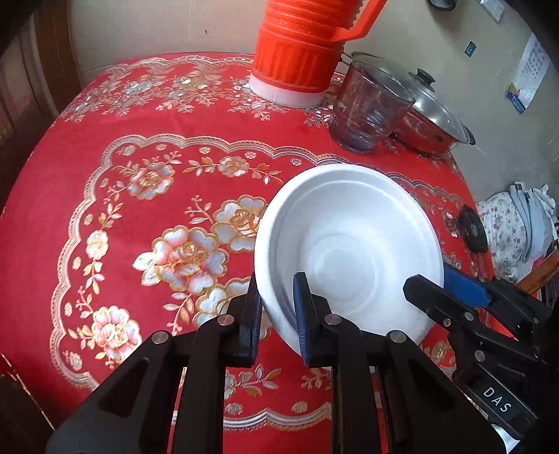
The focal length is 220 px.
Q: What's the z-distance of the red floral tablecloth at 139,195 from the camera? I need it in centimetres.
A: 17.4cm.
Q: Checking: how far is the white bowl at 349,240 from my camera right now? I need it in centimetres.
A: 15.8cm.
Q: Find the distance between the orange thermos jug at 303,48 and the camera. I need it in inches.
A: 7.6in.
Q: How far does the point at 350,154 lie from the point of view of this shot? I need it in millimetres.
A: 255mm.
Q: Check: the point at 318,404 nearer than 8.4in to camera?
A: Yes.
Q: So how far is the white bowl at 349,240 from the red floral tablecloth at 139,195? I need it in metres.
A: 0.191m.
